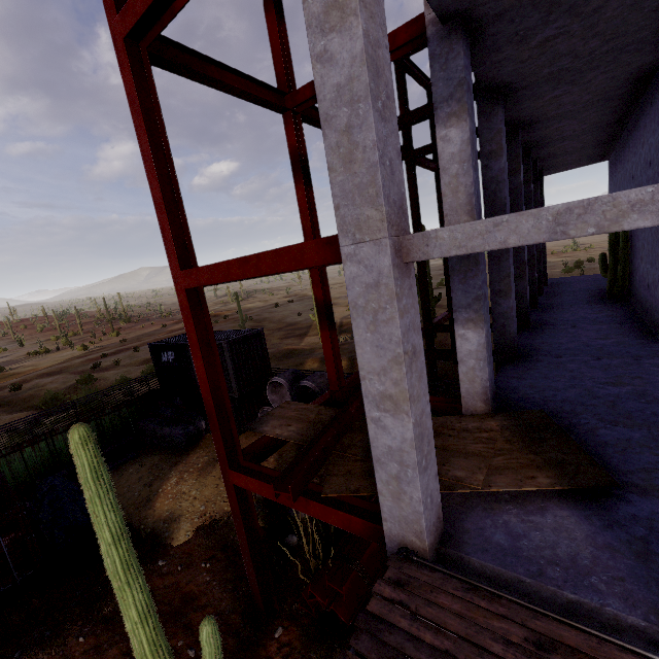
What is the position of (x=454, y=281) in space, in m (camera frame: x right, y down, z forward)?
(2.65, -1.01, 6.98)

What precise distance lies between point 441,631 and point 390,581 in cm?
69

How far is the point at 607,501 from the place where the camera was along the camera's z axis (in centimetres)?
459

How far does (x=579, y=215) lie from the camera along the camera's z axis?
271cm

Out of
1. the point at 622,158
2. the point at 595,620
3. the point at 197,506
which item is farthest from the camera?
the point at 622,158

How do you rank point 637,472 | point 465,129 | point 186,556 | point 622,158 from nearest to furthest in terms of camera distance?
point 637,472
point 465,129
point 186,556
point 622,158

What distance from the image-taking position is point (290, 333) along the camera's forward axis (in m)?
55.8

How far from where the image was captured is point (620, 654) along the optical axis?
2766 millimetres

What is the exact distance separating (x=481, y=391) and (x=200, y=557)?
9.23 meters

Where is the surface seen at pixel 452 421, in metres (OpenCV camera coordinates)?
(2.61, 1.95, 6.99)

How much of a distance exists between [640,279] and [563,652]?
14581mm

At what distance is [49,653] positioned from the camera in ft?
24.4

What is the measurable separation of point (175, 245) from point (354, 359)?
18.9 metres

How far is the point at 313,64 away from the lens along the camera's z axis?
3389mm

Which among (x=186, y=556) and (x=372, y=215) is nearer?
(x=372, y=215)

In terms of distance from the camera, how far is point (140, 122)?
5.50 metres

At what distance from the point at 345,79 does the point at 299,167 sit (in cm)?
577

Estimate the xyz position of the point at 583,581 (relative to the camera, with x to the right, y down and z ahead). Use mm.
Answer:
(2792, 2770, 3625)

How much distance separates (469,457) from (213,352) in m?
5.12

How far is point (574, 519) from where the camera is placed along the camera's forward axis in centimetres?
440

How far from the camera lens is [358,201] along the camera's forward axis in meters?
3.47

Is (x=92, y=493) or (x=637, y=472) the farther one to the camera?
(x=637, y=472)

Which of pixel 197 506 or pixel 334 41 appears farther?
pixel 197 506
